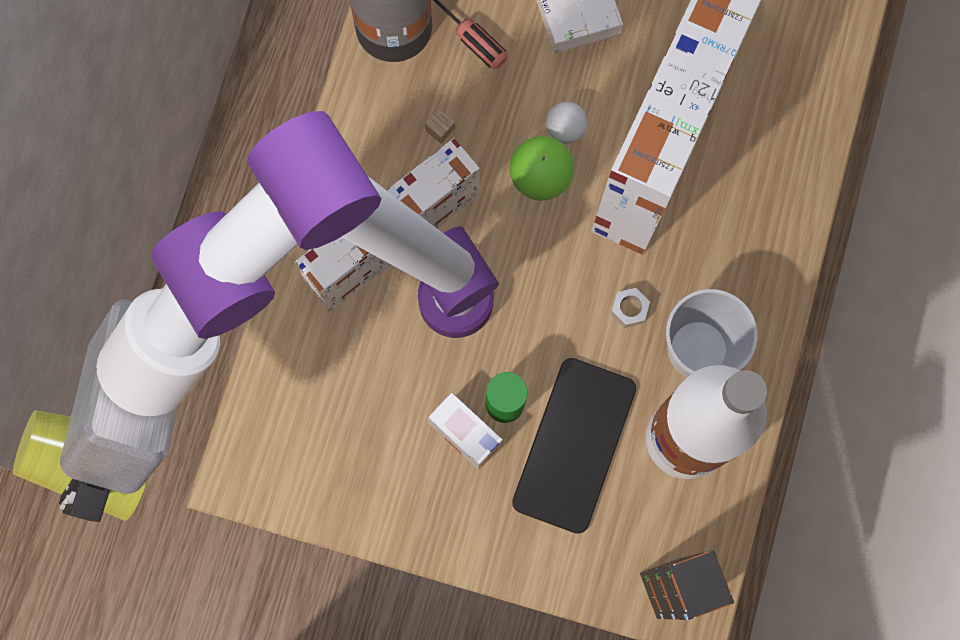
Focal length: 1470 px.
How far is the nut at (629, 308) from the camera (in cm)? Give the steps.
Real size ≈ 3.9 cm
Edge pixels: (624, 327), (635, 288)
Size in pixels = sqrt((635 - 624)^2 + (327 - 288)^2) = 41 px
Distance from the camera = focal length * real size / size in pixels = 1470 * 3.9 / 41 = 139.8 cm
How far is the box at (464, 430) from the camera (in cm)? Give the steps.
Real size ≈ 6.5 cm
Edge pixels: (439, 406), (491, 455)
Size in pixels = sqrt((491 - 439)^2 + (455 - 406)^2) = 71 px
Distance from the camera = focal length * real size / size in pixels = 1470 * 6.5 / 71 = 134.6 cm
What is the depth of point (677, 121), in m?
1.22
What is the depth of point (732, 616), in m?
1.34
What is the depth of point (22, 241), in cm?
168.5
